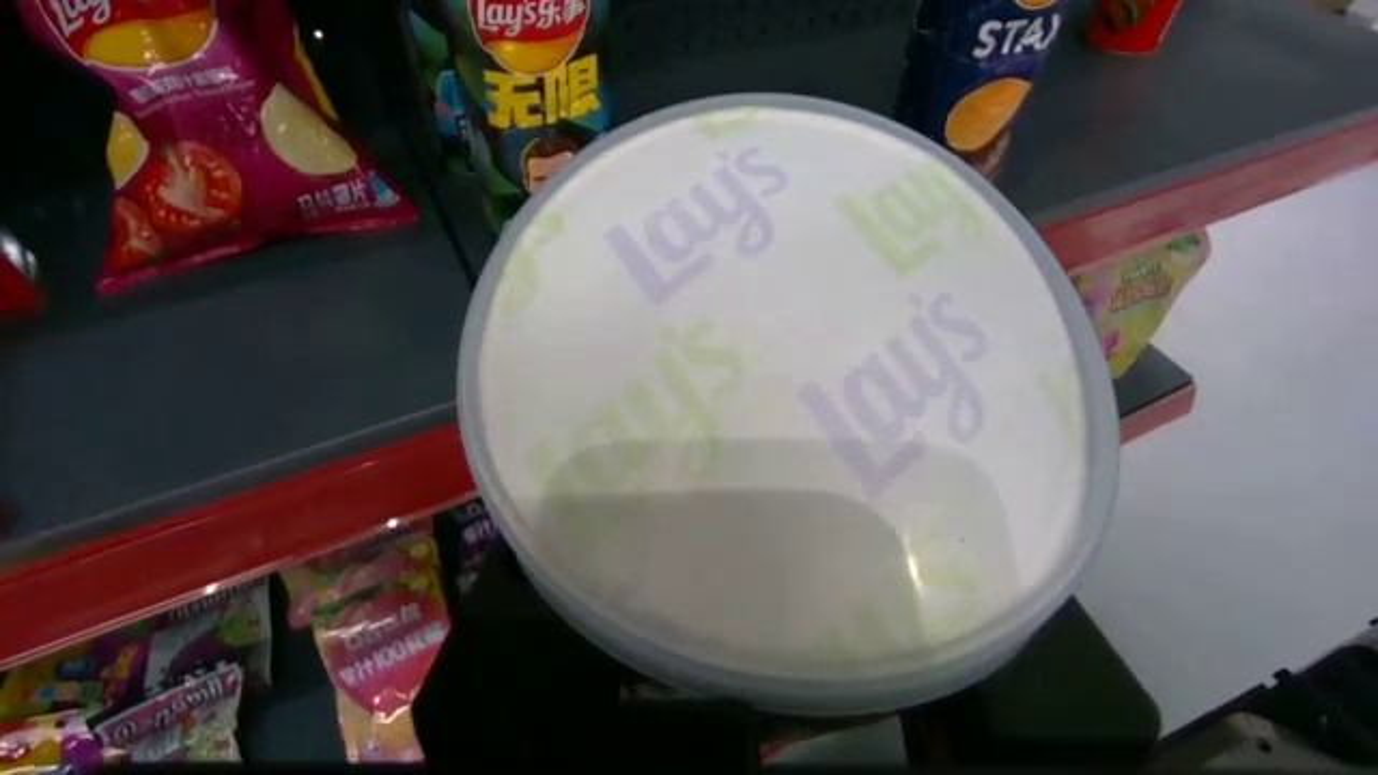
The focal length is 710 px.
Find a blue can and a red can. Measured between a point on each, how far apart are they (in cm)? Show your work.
Blue can: pixel (982, 39), depth ≈ 33.7 cm
Red can: pixel (1116, 39), depth ≈ 61.0 cm
Difference across the image ≈ 27.3 cm
Depth difference = 61.0 - 33.7 = 27.3 cm
Distance = √(difference across the image² + depth difference²) = √(27.3² + 27.3²) = 38.6 cm
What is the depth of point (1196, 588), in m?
1.245
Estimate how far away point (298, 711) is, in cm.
62.6
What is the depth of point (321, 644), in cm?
62.8
